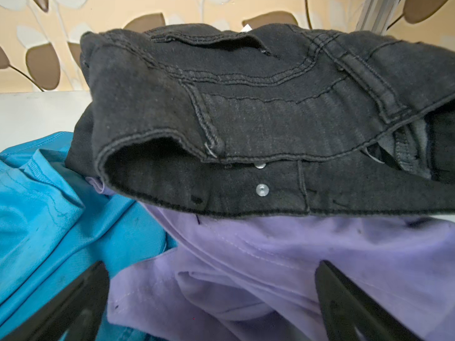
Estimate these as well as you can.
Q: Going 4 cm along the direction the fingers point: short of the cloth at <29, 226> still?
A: yes
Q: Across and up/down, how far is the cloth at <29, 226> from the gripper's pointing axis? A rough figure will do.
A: left 16 cm and down 5 cm
